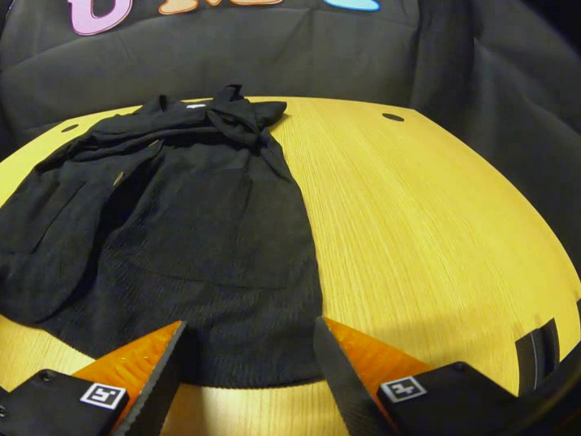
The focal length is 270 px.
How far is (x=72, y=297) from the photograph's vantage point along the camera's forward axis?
13.7cm

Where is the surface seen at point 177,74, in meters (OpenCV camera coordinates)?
(-0.306, -0.499, 0.642)

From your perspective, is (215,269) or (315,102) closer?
(215,269)

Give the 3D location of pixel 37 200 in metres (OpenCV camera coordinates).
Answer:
(-0.293, -0.033, 0.210)

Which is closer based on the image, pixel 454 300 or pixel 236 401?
pixel 236 401

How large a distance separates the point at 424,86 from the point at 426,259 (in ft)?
2.514

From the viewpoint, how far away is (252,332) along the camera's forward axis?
0.143 m

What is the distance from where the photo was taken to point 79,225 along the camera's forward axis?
184 millimetres

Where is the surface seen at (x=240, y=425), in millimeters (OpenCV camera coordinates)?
(-19, 122, 97)

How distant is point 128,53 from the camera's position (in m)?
0.562

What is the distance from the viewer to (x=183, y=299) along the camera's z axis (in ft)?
0.510

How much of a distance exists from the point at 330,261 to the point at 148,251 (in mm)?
141

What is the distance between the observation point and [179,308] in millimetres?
149

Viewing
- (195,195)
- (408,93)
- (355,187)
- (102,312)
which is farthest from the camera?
(408,93)

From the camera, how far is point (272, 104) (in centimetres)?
44.8

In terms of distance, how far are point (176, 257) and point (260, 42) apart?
726 millimetres

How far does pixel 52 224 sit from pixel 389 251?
1.058 ft

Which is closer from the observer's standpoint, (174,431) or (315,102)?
(174,431)

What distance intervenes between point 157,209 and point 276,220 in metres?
0.110

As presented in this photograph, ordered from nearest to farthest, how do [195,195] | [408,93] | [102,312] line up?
[102,312]
[195,195]
[408,93]

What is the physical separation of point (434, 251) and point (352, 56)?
696mm

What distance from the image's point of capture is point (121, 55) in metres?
0.559

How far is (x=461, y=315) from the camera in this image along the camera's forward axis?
0.162m
